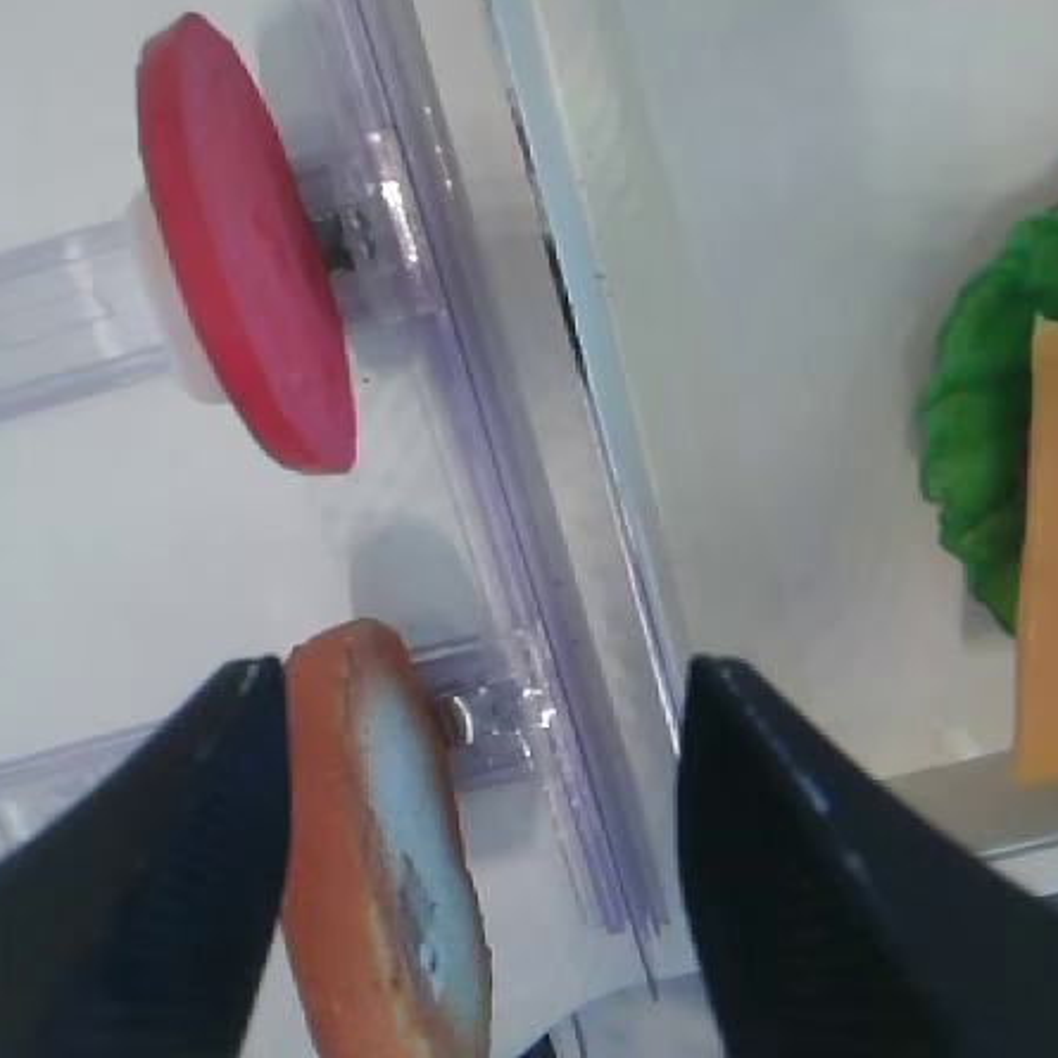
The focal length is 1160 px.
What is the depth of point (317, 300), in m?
0.217
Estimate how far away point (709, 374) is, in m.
0.257
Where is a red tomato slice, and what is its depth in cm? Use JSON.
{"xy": [238, 236], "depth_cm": 17.5}
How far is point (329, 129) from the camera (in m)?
0.243
